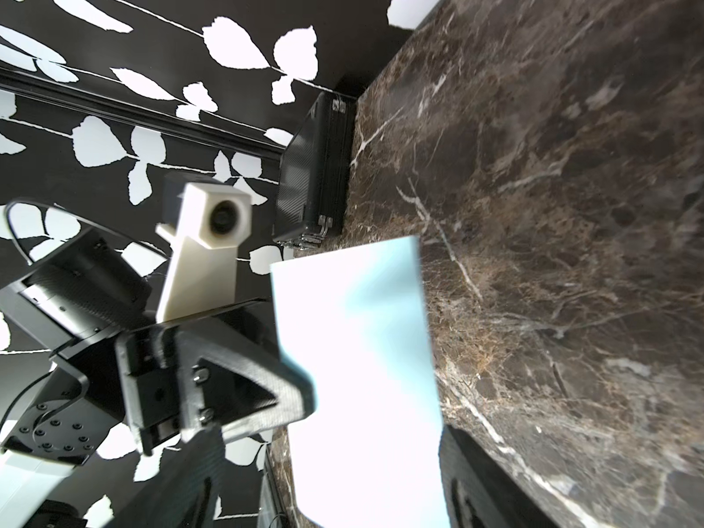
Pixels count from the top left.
viewer distance to the spot at pixel <582, 387> = 165 mm.
the spot at pixel <423, 141> vs the spot at pixel <64, 438> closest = The spot at pixel <64, 438>.
the paper at <356, 348> vs the spot at pixel <554, 27> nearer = The paper at <356, 348>.
foreground pick, the spot at pixel <548, 217> vs the spot at pixel <608, 312> = The spot at pixel <608, 312>.
